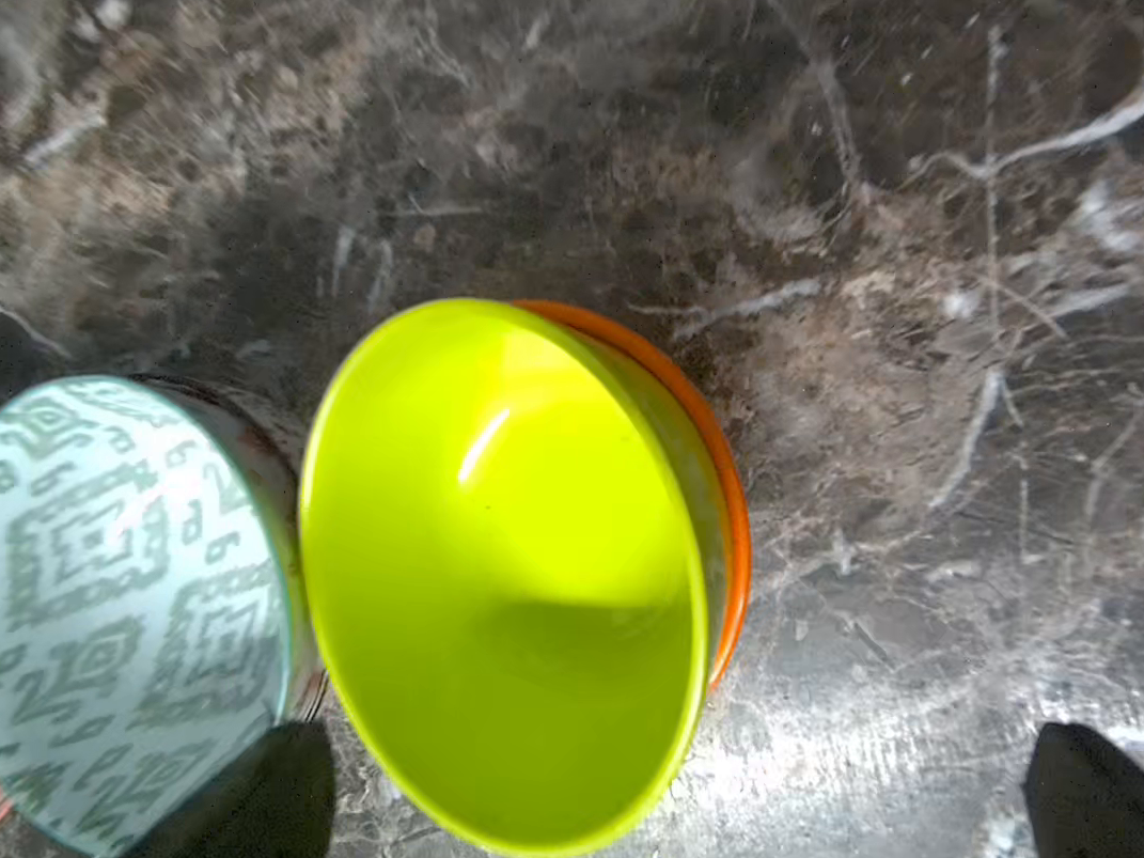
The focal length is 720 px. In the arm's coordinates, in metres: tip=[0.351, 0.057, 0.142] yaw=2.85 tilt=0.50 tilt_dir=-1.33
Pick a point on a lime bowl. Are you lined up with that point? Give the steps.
Lime bowl: at (508, 570)
Going straight down, the gripper lands at: (788, 502)
Offset right in the picture ≈ -0.077 m
Offset up in the picture ≈ -0.017 m
Picture right, in the arm's axes = (cos(yaw), sin(yaw)) = (cos(2.85), sin(2.85)) = (-0.958, 0.287)
Picture up, in the arm's axes = (-sin(yaw), cos(yaw)) = (-0.287, -0.958)
Move = offset right * picture right + offset up * picture up = -0.077 * (-0.958, 0.287) + (-0.017) * (-0.287, -0.958) = (0.079, -0.006) m
New position = tip + move = (0.351, 0.057) + (0.079, -0.006) = (0.430, 0.051) m
Length of the move = sqrt(0.079^2 + (-0.006)^2) = 0.079 m
Lined up (within 0.02 m)? 0.079 >= 0.02, so no
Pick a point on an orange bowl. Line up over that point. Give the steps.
Orange bowl: at (735, 548)
Going straight down, the gripper lands at: (788, 502)
Offset right in the picture ≈ -0.006 m
Offset up in the picture ≈ 0.002 m
Picture right, in the arm's axes = (cos(yaw), sin(yaw)) = (cos(2.85), sin(2.85)) = (-0.958, 0.287)
Picture up, in the arm's axes = (-sin(yaw), cos(yaw)) = (-0.287, -0.958)
Move = offset right * picture right + offset up * picture up = -0.006 * (-0.958, 0.287) + 0.002 * (-0.287, -0.958) = (0.005, -0.004) m
New position = tip + move = (0.351, 0.057) + (0.005, -0.004) = (0.356, 0.053) m
Length of the move = sqrt(0.005^2 + (-0.004)^2) = 0.006 m
Lined up before the move (within 0.02 m)? 0.006 < 0.02, so yes
